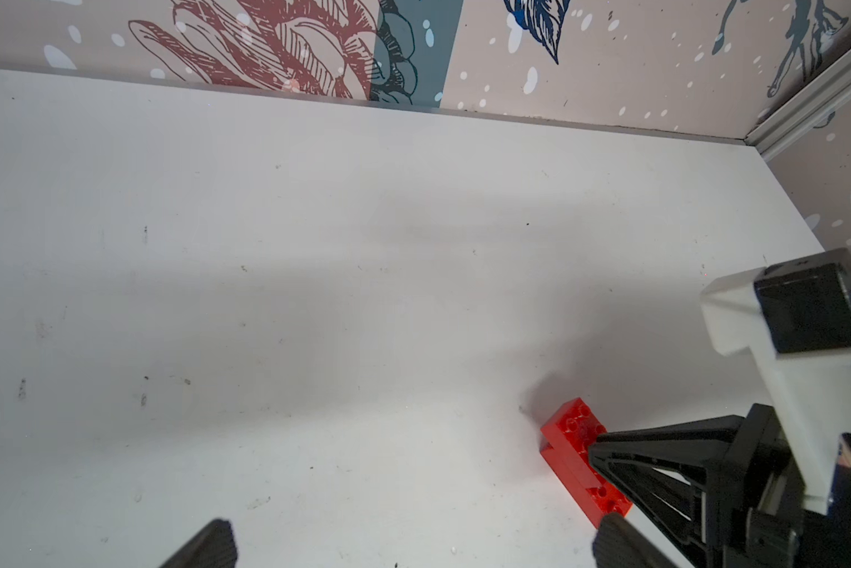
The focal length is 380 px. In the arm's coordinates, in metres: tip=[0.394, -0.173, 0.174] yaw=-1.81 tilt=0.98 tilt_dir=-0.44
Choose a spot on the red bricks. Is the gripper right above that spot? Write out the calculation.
Red bricks: pixel (582, 461)
Where the gripper would land: (339, 531)
Gap right in the image ≈ 0.156 m
Gap up in the image ≈ 0.038 m
Image right, in the arm's axes = (cos(yaw), sin(yaw)) = (cos(-1.81), sin(-1.81)) = (-0.237, -0.972)
Image up, in the arm's axes = (-sin(yaw), cos(yaw)) = (0.972, -0.237)
Move = gap right · image right + gap up · image up = 0.156 · (-0.237, -0.972) + 0.038 · (0.972, -0.237) = (0.000, -0.161) m
New position = tip + move = (0.394, -0.173) + (0.000, -0.161) = (0.394, -0.334) m
Distance to move = √(0.000² + (-0.161)²) = 0.161 m
Lined up (within 0.02 m)? 0.161 ≥ 0.02, so no
